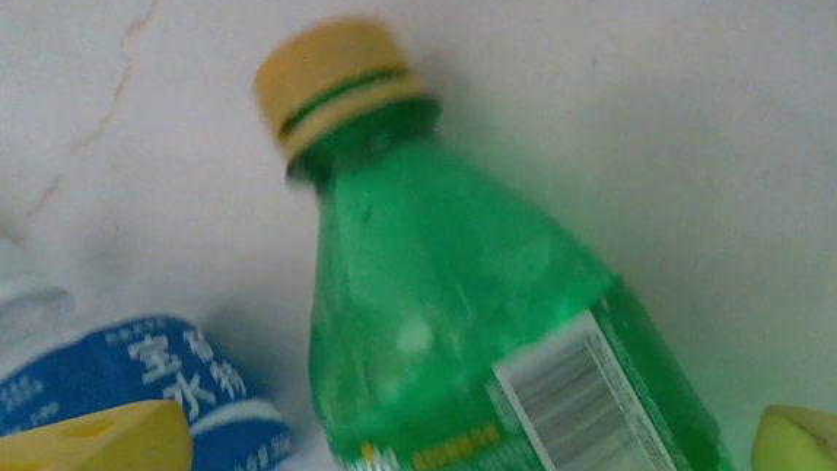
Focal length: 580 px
### If the blue-labelled bottle located at (161, 372) and the green bottle located at (496, 372) are sorted by x with reverse=False, which ends up last, the green bottle located at (496, 372) or the blue-labelled bottle located at (161, 372)?
The green bottle.

### If the blue-labelled bottle located at (161, 372) were moved to the other side of the yellow cap located at (336, 80), which way would it travel in the picture, left or right?
Right.

### In image coordinates where x increases rightward, what sign, positive or negative, does the horizontal displacement from the yellow cap located at (336, 80) to the green bottle located at (496, 372) have?
Positive.

### Starting at the camera, which would the arm touch after the shorter straight move, the blue-labelled bottle located at (161, 372) or the green bottle located at (496, 372)?
The green bottle.

